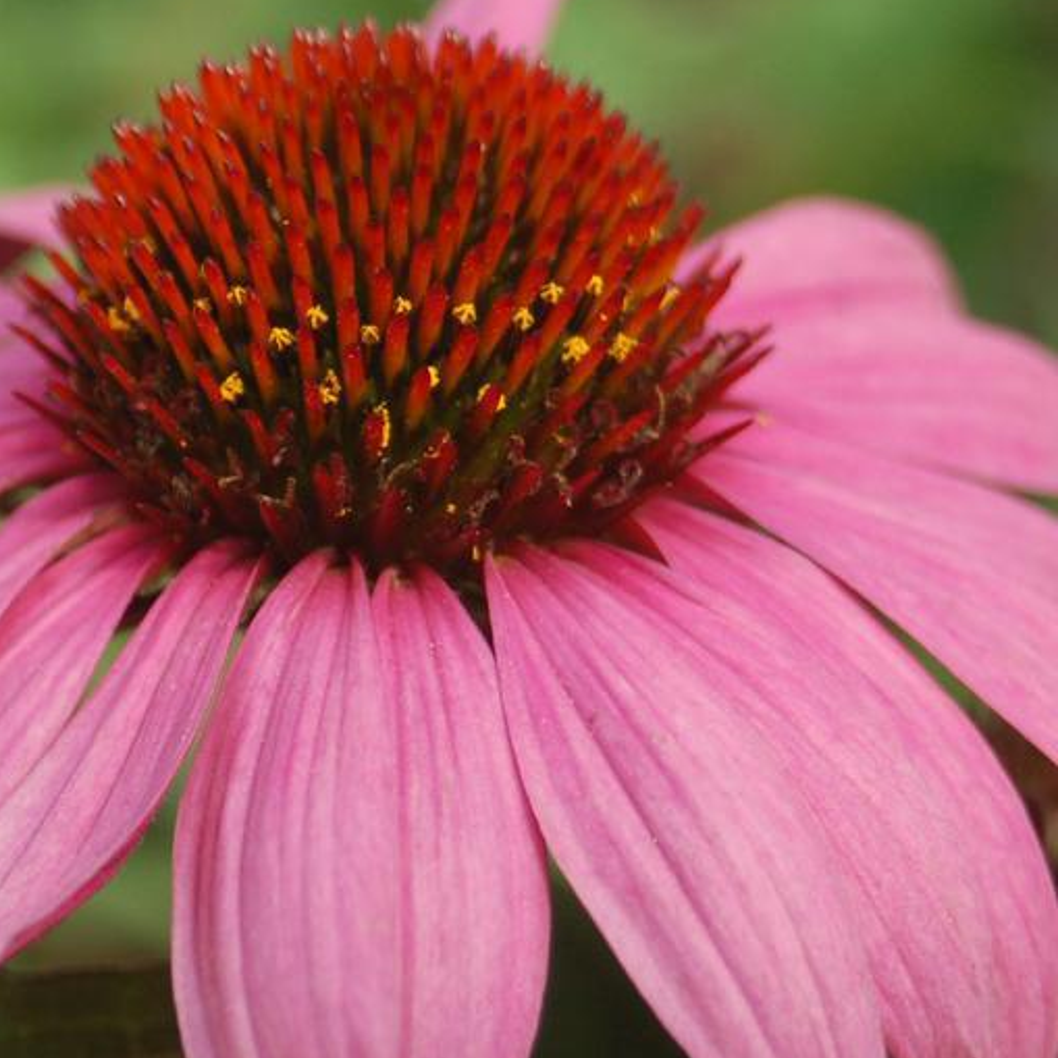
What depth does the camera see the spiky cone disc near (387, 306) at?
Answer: ~16.4 centimeters
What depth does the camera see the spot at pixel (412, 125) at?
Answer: ~17.3 centimeters
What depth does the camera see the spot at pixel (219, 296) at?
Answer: ~16.5 centimeters
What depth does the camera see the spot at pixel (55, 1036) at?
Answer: ~15.4 centimeters
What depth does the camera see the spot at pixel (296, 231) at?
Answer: ~16.5 centimeters
